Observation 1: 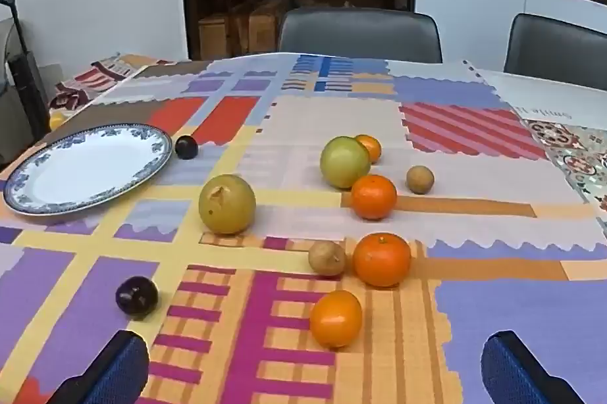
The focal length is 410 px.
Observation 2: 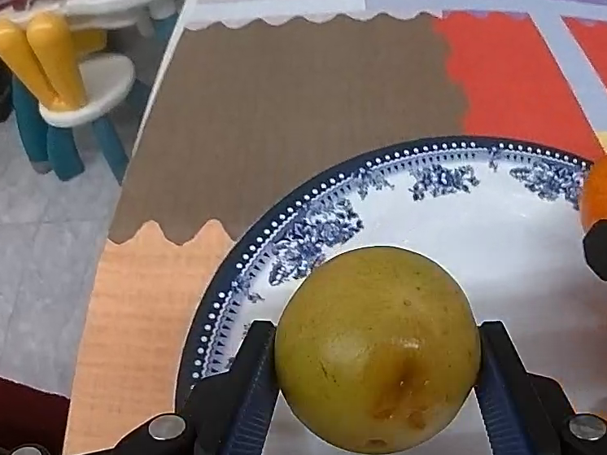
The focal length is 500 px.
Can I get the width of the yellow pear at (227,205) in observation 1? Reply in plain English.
To grasp the yellow pear at (227,205) in observation 1, the gripper must open about 47 millimetres.

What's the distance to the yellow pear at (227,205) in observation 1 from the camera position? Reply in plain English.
Seen from the camera, the yellow pear at (227,205) in observation 1 lies at a depth of 313 millimetres.

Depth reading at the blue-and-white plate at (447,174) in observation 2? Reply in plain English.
Seen from the camera, the blue-and-white plate at (447,174) in observation 2 lies at a depth of 208 millimetres.

